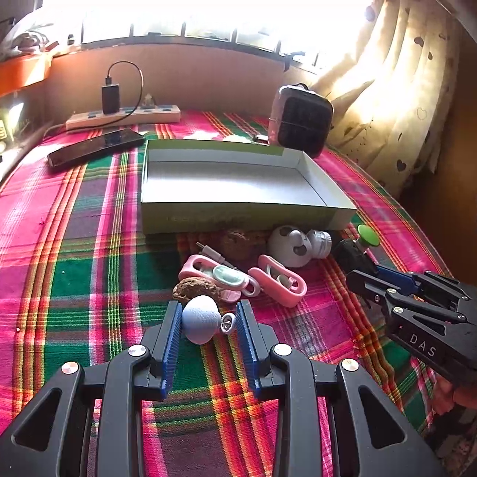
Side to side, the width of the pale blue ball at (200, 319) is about 2.1 centimetres.
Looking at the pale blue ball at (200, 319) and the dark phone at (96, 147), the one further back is the dark phone.
